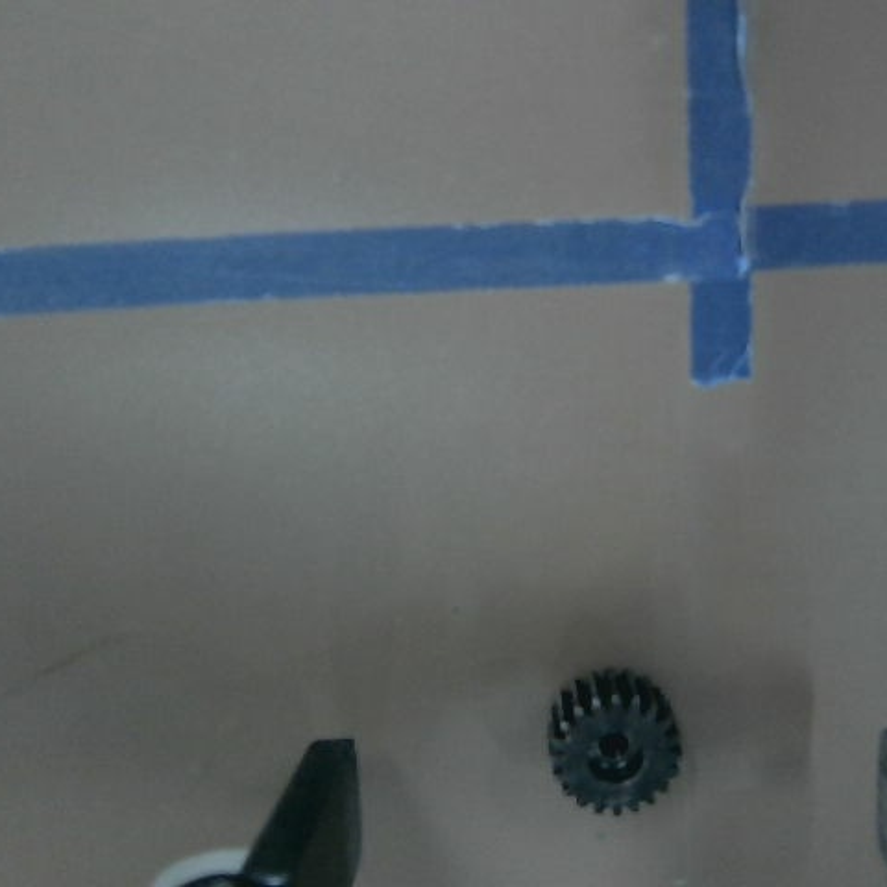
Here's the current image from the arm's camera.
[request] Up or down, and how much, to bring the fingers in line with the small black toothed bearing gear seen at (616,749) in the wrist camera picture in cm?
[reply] up: 0.8 cm
